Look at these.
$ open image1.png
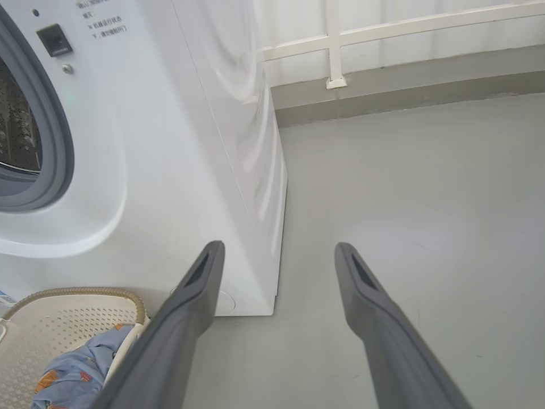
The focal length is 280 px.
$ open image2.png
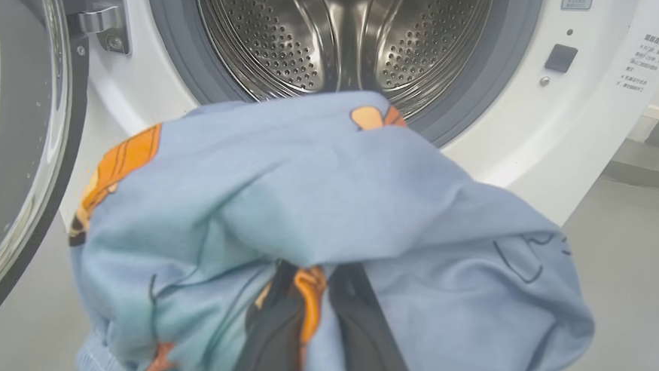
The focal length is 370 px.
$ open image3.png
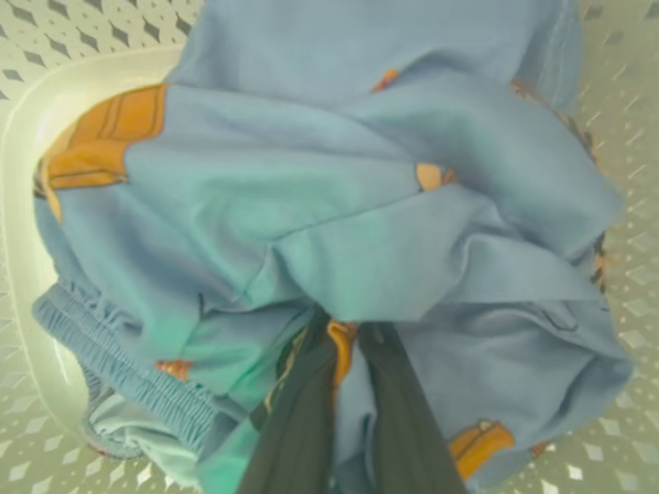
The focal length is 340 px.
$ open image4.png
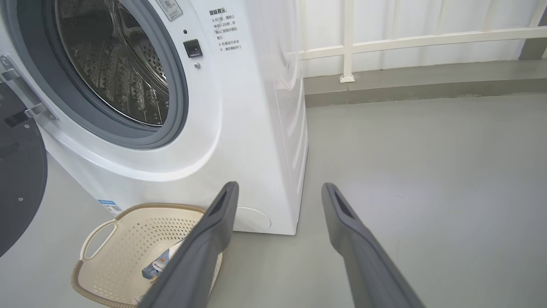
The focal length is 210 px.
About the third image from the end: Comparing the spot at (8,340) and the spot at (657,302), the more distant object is the spot at (657,302).
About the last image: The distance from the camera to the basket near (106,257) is 47.0 cm.
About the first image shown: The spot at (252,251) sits 36.6 cm from the camera.
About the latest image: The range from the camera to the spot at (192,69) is 30.2 cm.
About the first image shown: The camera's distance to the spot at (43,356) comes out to 47.0 cm.
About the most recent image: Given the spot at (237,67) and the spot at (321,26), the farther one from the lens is the spot at (321,26).
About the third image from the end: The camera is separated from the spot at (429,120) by 36.6 cm.
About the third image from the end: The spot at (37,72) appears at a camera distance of 19.4 cm.
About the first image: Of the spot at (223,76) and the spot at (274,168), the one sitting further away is the spot at (274,168).
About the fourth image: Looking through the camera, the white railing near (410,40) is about 87.9 cm away.
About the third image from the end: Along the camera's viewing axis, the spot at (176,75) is 33.7 cm out.
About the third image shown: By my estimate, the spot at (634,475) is 15.1 cm from the camera.
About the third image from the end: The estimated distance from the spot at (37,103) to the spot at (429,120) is 30.8 cm.
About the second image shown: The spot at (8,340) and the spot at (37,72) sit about 45.8 cm from each other.
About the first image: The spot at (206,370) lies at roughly 43.5 cm from the camera.
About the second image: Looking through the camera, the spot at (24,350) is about 46.3 cm away.
